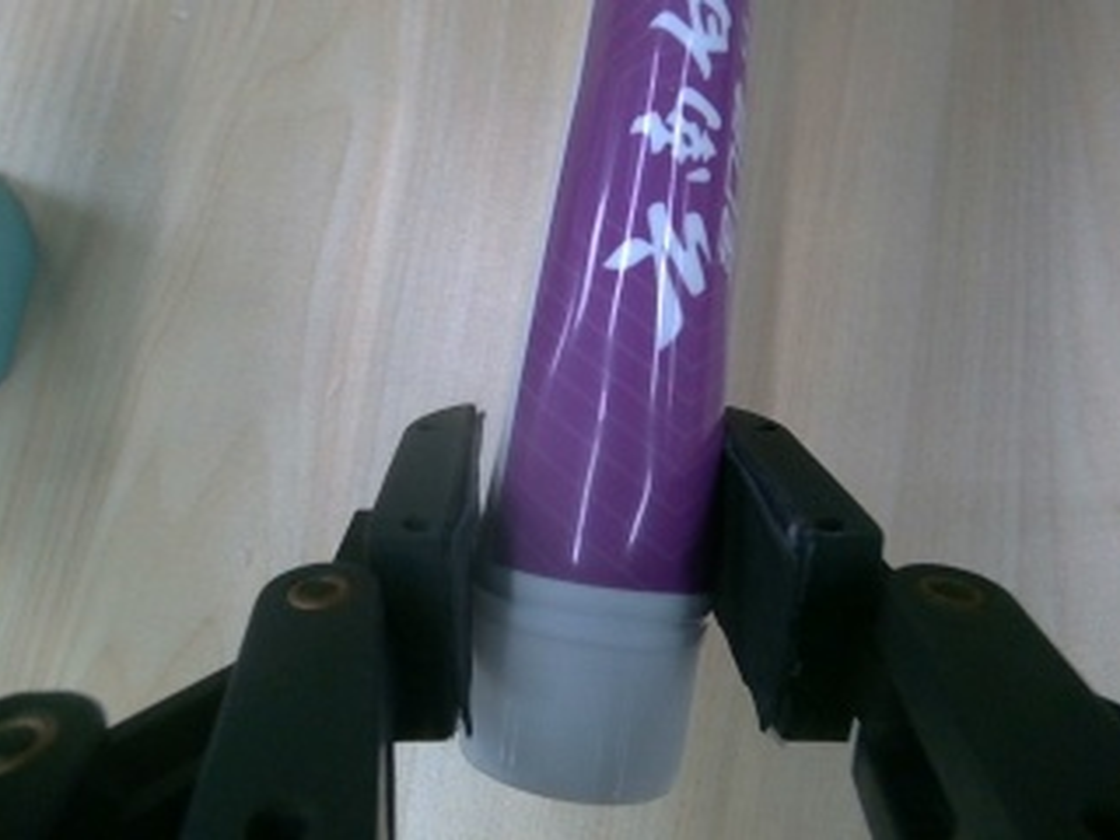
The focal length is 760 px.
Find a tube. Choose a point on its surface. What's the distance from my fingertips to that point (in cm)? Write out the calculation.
Where the fingertips would meet: at (579, 471), depth ≈ 11.4 cm
Tube: at (593, 568), depth ≈ 8.3 cm
Forward = object depth − fingertip depth = 8.3 − 11.4 = -3.1 cm
Right of the fingertips ≈ -0.1 cm
Down from the fingertips ≈ 0.9 cm
Total distance = √(forward² + right² + down²) = √((-3.1)² + (-0.1)² + 0.9²) = 3.2 cm
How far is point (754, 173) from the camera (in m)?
0.157
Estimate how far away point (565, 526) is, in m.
0.084
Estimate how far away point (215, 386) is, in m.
0.166
